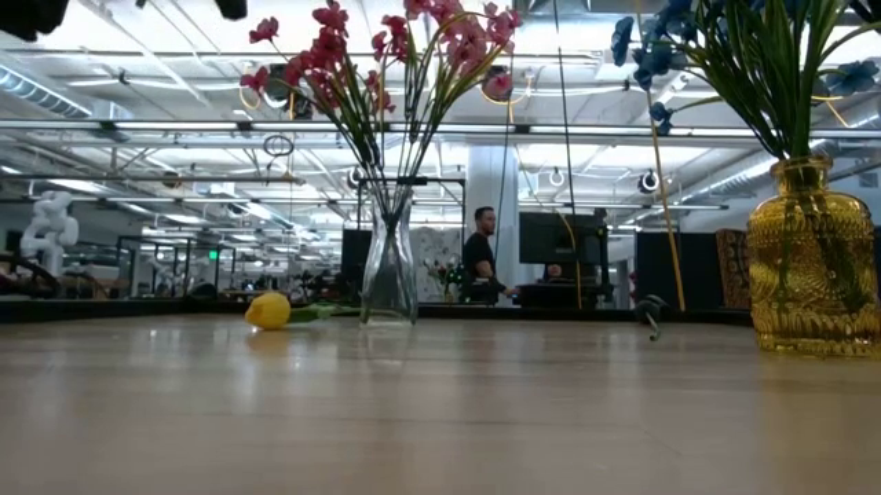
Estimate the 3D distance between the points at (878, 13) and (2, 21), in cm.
68.8
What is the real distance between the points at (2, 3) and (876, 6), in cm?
67.7
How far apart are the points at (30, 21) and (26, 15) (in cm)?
0.4
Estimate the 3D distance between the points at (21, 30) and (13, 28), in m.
0.005
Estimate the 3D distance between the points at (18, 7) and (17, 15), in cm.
0.7
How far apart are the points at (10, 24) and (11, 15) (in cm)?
0.8
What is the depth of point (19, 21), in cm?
35.2
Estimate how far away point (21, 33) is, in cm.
36.1
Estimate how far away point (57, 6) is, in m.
0.372
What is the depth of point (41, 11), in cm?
35.7
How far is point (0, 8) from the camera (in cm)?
33.9
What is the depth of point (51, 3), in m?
0.361
